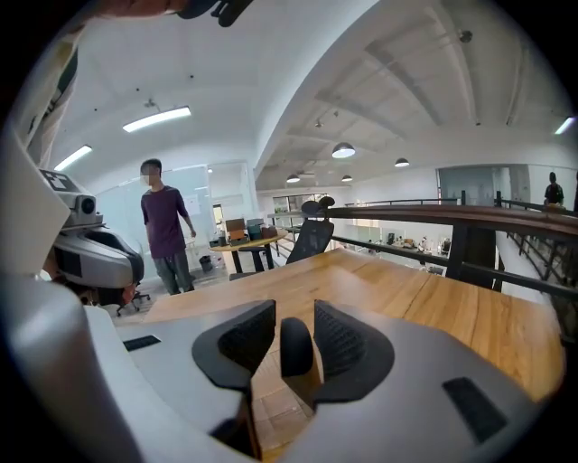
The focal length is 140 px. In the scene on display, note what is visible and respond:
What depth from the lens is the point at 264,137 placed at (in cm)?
243.1

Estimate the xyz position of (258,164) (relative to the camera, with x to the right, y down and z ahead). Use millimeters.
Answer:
(-820, -1744, 3278)

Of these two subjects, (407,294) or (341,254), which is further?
(341,254)

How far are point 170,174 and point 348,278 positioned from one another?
4.41 metres

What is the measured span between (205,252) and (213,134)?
10.766ft

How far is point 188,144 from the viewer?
2.74m

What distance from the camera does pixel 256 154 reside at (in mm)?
3202

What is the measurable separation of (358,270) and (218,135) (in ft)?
14.42

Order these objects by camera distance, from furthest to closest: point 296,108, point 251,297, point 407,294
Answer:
point 296,108
point 251,297
point 407,294

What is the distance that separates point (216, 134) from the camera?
3005 millimetres

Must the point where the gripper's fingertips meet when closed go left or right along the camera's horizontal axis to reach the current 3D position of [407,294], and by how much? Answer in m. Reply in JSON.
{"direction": "right", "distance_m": 0.382}

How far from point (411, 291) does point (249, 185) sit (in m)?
3.93

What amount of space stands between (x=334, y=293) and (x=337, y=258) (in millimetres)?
308

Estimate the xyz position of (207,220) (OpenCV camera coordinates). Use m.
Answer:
(-2.246, -0.305, 3.351)

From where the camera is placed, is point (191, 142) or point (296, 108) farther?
point (191, 142)

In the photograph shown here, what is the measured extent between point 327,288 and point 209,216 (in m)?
3.74

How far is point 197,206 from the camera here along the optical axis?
3.20 meters

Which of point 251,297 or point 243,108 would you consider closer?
point 251,297

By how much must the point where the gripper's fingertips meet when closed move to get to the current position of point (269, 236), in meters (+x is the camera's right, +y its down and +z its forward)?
(-0.258, 0.011, 1.615)

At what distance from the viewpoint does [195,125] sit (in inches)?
102.87

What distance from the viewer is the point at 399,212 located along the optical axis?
60.5 cm

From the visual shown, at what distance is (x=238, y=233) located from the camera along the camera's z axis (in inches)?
62.27

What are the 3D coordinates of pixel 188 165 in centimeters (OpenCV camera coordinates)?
(-269.9, -173.3, 291.0)

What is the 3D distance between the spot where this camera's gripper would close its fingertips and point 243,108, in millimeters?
4431

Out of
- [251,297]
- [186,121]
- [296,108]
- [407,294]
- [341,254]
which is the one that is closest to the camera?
[407,294]

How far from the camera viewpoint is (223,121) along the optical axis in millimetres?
2929

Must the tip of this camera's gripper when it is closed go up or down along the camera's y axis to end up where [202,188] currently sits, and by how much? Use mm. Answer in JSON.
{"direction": "up", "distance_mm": 1198}
